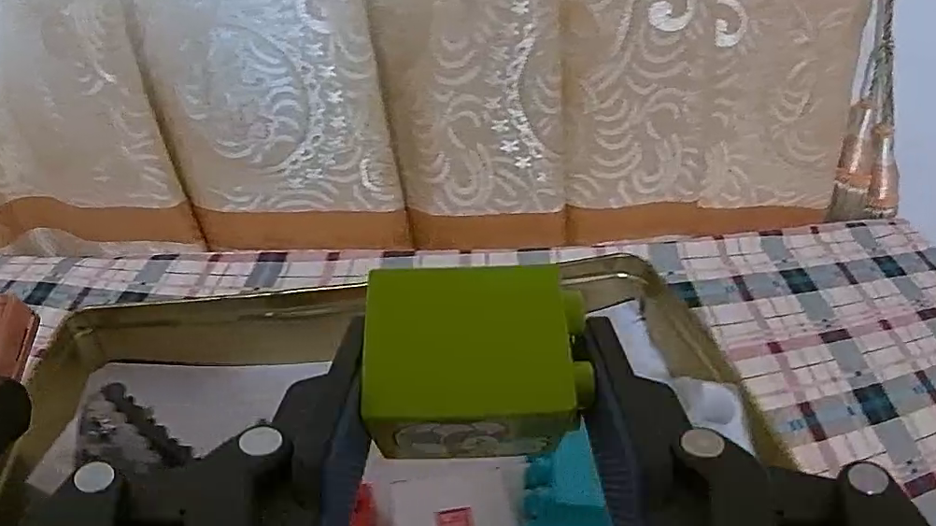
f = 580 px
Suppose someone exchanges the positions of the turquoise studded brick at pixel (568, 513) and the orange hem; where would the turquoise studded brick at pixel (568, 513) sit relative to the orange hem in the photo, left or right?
Left.

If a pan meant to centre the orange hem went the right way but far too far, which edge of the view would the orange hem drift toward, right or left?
Right.

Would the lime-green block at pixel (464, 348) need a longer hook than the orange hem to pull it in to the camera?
No.

